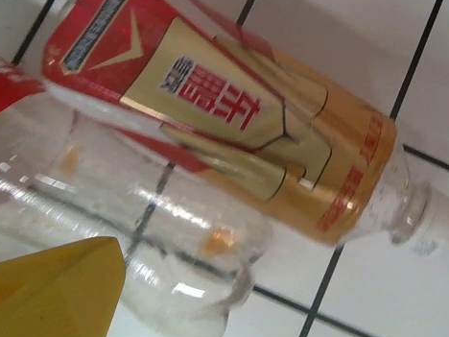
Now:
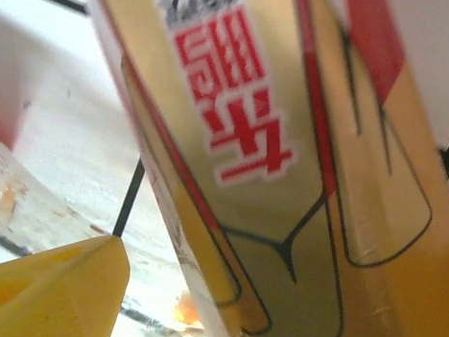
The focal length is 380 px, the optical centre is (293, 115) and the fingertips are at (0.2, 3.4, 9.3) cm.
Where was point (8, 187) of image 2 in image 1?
[70, 147]
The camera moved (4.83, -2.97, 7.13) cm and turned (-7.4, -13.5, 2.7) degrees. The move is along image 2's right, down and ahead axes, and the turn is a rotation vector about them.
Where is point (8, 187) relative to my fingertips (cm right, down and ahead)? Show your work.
Same point in image 1: (70, 147)
Lens distortion: small
Corrected for the turn = (70, 147) rotated by (7.4, 13.5, -2.7) degrees = (179, 104)
Disparity in x = 179 - 8 = 171 px
Pixels from centre = 179 - 293 = -114 px
Depth = (focal length * move right - pixels from centre * move ahead) / disparity = (380 * 4.83 - (-114) * 7.13) / 171 = (1835.4 - (-812.82)) / 171 = 2648.22 / 171 = 15.5 cm
Right of the camera ≈ -11.8 cm
Down from the camera ≈ 3.0 cm
From the fingertips = (right, down, depth) - fingertips = (-11.8, 3.0, 15.5) - (0.2, 3.4, 9.3) = (-12.0, -0.4, 6.2) cm
Between the fingers? no
